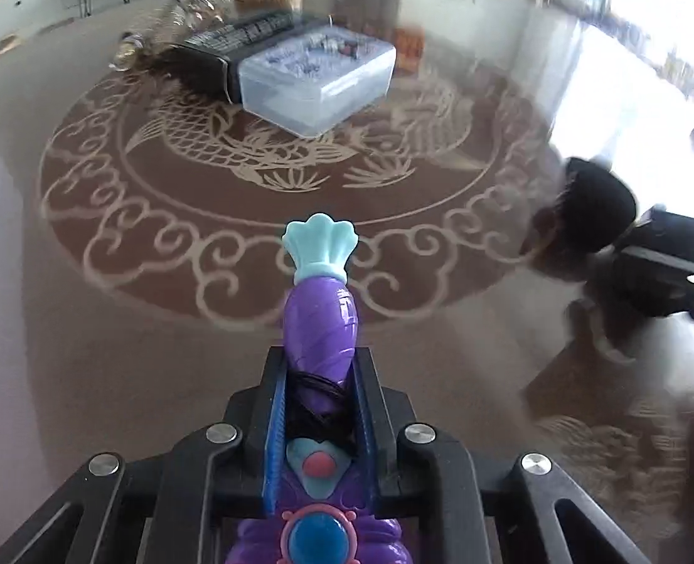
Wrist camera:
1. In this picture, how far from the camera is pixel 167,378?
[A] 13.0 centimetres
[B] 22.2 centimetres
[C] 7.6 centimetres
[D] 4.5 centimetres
A
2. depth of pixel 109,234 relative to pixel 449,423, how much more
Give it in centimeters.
2.7 centimetres
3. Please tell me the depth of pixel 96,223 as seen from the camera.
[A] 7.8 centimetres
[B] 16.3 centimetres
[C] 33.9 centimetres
B
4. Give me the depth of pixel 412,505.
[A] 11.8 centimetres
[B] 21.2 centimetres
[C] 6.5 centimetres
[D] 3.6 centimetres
C
